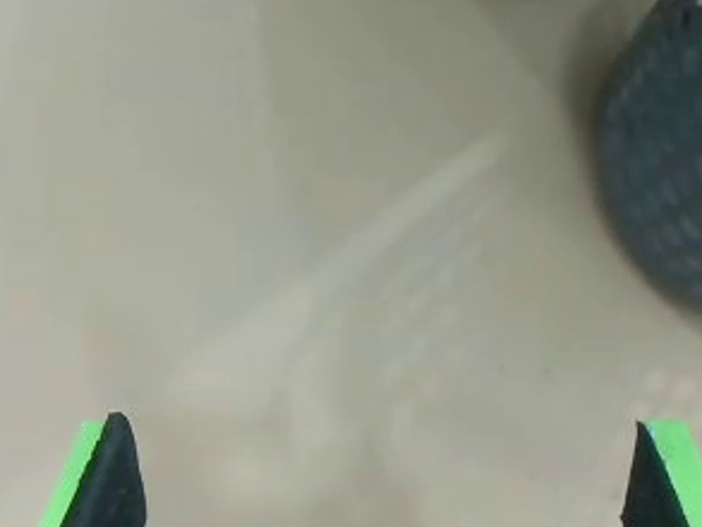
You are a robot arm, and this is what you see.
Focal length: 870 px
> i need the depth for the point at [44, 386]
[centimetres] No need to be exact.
42 centimetres.
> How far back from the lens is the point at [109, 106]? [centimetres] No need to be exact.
46 centimetres.
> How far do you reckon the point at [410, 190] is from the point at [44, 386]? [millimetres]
224 millimetres.
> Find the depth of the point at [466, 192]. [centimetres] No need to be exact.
48 centimetres.
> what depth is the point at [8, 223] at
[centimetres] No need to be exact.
44 centimetres.
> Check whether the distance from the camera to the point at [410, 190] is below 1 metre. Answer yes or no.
Yes.
